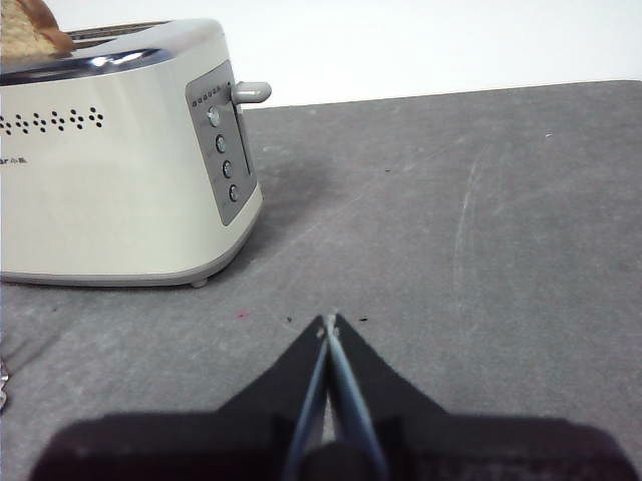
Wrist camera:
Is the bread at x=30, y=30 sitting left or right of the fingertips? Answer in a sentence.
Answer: The lateral correction needed for the bread at x=30, y=30 is to the left.
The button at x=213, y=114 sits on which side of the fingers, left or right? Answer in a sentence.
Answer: Relative to the end effector, the button at x=213, y=114 falls on the left.
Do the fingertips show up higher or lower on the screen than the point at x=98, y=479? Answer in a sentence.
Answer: In the photo, the fingertips appear higher than the point at x=98, y=479.
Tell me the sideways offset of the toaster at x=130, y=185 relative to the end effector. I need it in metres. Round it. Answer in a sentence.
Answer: Measured left/right from the fingertips, the toaster at x=130, y=185 sits 0.14 m left.
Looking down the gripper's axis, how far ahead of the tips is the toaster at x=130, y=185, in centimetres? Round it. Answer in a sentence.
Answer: Only counting the approach direction, the toaster at x=130, y=185 is forward of the fingertip plane by 20 cm.
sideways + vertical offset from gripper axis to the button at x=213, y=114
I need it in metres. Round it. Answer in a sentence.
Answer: To line the gripper up with the button at x=213, y=114 in its own frame, it should move 0.09 m left and 0.04 m up.
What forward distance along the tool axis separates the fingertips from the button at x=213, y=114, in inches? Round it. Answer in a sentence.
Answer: Only counting the approach direction, the button at x=213, y=114 is forward of the fingertip plane by 10 in.
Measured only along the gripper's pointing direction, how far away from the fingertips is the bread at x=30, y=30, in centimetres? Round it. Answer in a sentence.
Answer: Along the tool axis, the bread at x=30, y=30 sits beyond the tool tip by 22 cm.
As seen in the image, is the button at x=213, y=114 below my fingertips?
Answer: No.
